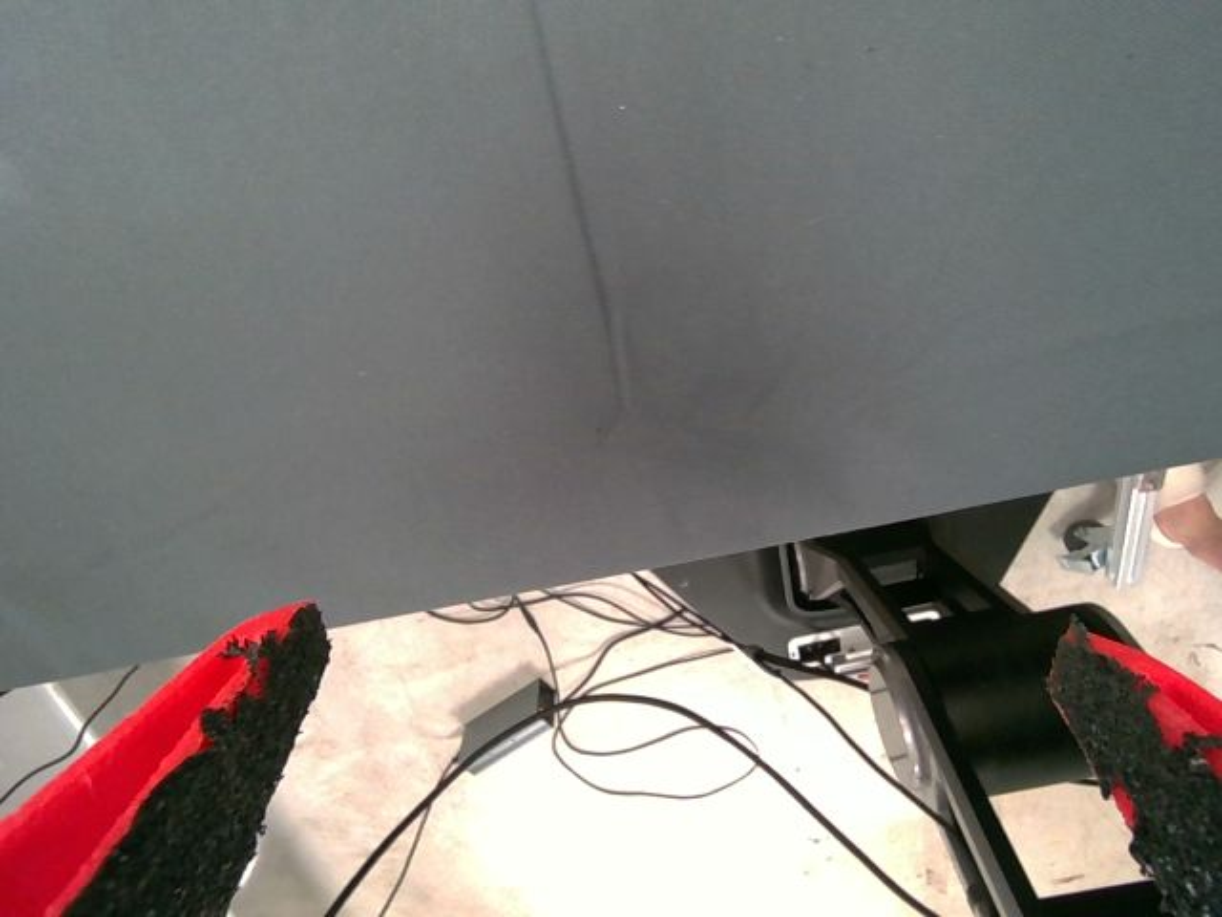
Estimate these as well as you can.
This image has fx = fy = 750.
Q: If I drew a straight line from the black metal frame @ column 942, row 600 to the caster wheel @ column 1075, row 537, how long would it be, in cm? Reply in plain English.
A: 66.5 centimetres or so.
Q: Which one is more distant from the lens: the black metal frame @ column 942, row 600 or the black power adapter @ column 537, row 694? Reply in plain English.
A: The black power adapter is the farther one.
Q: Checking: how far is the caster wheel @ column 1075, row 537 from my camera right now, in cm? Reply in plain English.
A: Roughly 126.3 centimetres.
